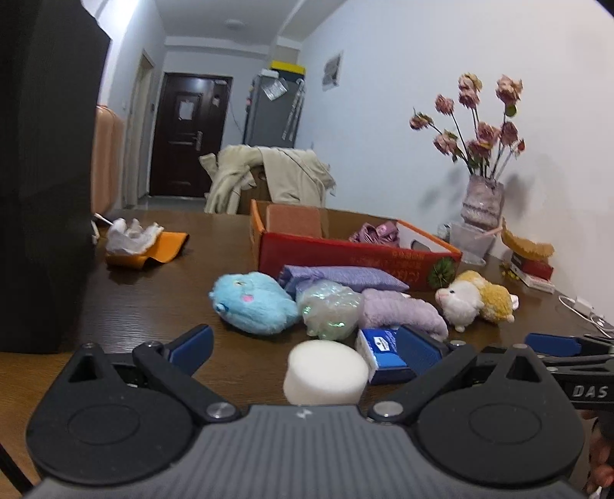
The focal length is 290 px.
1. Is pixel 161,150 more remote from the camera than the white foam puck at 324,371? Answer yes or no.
Yes.
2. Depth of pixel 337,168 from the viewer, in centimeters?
Close to 202 centimeters.
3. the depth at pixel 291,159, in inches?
48 inches or so.
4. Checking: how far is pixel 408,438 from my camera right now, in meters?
Looks like 0.05 meters.
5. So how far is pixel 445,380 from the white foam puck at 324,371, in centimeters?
Best guess: 13 centimeters.
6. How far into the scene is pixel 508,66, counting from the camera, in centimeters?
It's roughly 66 centimeters from the lens.
